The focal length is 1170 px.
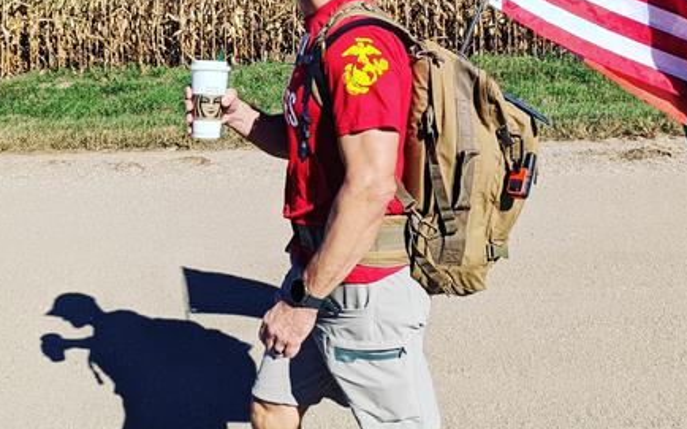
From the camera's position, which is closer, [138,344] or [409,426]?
[409,426]

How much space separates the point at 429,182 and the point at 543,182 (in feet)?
19.4

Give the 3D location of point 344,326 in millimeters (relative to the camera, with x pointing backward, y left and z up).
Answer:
(-3178, -3, -302)

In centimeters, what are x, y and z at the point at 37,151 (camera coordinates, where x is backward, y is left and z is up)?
(-1069, 273, 57)

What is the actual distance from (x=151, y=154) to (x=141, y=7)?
908 centimetres

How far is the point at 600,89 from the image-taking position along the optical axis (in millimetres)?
14122

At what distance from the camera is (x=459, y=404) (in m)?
4.97

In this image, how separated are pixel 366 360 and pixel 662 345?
8.97ft

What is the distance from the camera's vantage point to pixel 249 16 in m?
19.5

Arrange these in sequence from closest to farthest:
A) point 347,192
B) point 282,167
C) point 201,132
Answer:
point 347,192
point 201,132
point 282,167

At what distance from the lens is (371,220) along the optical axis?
2912 mm

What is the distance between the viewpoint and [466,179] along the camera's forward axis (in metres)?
3.08

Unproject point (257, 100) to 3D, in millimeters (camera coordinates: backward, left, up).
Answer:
(-13500, 989, 1311)

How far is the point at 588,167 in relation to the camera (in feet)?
31.1

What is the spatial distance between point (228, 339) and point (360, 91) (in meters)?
3.14

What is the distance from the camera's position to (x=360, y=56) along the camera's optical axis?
9.55 feet

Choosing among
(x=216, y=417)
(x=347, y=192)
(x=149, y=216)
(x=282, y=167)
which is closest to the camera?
(x=347, y=192)

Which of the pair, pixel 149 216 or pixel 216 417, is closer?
pixel 216 417

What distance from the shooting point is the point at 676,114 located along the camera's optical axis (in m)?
4.08

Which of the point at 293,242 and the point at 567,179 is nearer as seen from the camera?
the point at 293,242

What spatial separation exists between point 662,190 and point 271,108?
5521 mm

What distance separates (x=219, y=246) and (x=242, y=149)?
3.37 meters

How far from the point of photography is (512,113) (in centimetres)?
319
